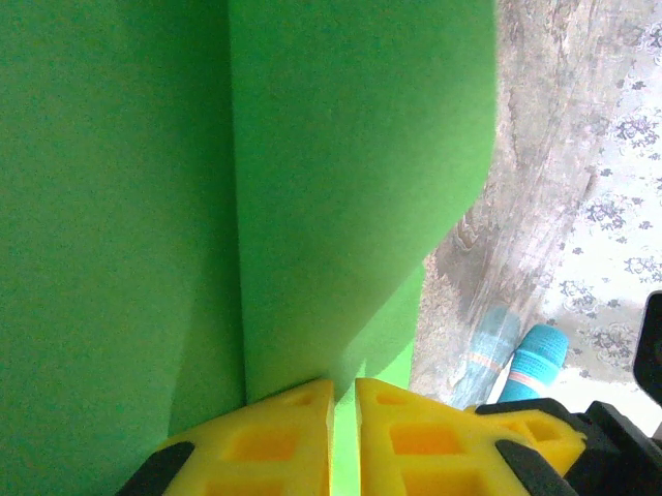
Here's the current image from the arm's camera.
Move the jaws to point at the green paper at column 120, row 307: how far each way? (in centimetres)
left 2.8, then up 4.3

I want to know how far the green paper at column 120, row 307 is from the camera. (in centimetres) Just the number.
5.1

